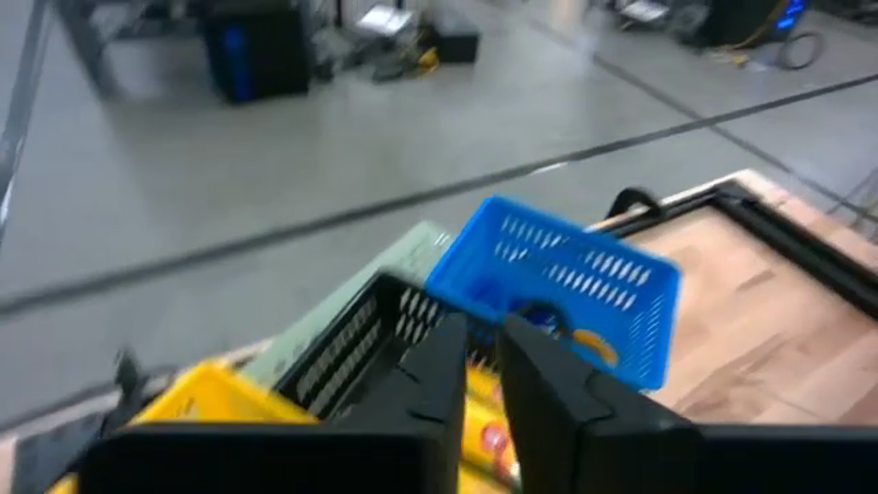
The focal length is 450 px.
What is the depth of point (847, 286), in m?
0.620
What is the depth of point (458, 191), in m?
2.105
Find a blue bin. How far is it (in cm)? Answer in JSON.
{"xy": [523, 258], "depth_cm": 36.6}
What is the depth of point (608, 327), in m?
0.354
